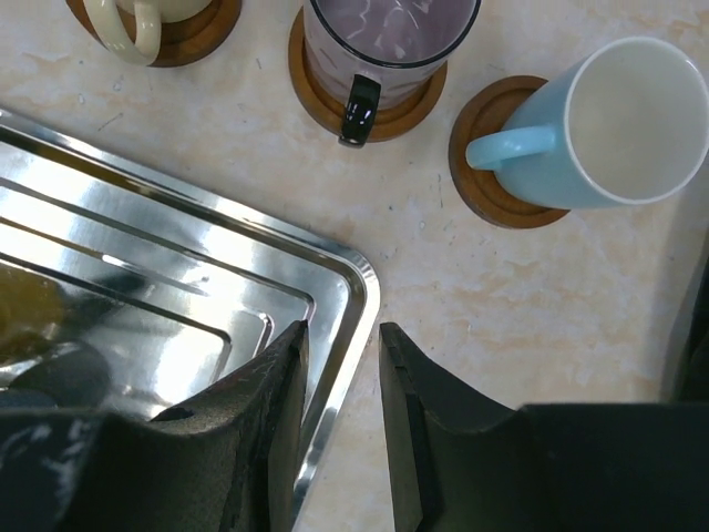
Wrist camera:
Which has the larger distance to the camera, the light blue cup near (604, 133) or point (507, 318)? That's point (507, 318).
